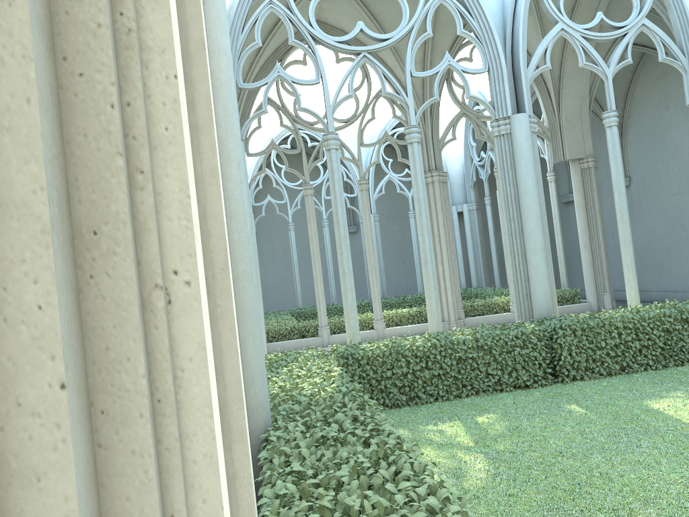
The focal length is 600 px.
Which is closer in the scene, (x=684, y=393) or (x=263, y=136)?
(x=684, y=393)

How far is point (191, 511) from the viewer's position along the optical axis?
425mm

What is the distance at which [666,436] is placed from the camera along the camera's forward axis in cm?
554

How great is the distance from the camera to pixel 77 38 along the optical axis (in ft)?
1.33

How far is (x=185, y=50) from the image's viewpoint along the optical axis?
0.83m

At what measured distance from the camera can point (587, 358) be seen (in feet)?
27.5

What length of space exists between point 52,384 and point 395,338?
27.4ft

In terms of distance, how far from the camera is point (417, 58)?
13.4m

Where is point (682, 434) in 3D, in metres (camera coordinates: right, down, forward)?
(3.14, 1.63, 5.53)

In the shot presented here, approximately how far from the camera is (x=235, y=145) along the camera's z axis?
4.21m

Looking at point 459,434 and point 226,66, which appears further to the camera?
point 459,434

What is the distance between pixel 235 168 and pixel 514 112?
659 centimetres

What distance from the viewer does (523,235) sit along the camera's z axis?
9.23 meters

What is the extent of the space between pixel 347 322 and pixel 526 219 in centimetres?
316

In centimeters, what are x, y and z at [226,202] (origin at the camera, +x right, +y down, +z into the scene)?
(-82, -39, 413)

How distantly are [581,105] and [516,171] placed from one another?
6304 millimetres

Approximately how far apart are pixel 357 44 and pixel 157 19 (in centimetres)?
1427

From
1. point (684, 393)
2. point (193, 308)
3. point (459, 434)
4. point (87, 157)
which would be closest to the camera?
point (87, 157)

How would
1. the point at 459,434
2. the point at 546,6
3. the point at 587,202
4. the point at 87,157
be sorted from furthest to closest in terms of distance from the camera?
the point at 587,202 → the point at 546,6 → the point at 459,434 → the point at 87,157

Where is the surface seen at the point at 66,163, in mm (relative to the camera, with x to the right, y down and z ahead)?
(-186, -64, 399)

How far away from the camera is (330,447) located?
147 inches

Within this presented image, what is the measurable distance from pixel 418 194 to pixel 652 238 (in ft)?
42.1

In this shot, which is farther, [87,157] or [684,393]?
[684,393]
